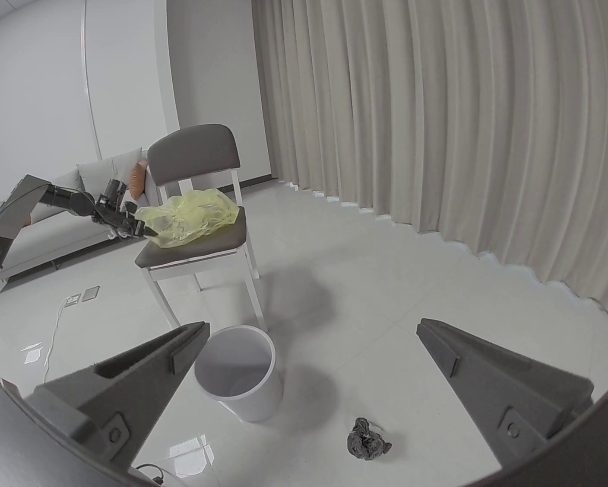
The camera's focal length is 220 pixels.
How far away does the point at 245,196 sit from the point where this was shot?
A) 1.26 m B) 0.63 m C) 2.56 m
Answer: C
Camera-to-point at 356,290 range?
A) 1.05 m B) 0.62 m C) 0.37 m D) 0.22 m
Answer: A
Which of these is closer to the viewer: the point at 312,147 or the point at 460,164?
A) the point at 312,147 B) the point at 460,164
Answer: B
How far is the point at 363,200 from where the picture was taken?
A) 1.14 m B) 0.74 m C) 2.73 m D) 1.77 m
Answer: D
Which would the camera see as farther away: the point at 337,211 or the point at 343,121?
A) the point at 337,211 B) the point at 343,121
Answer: A
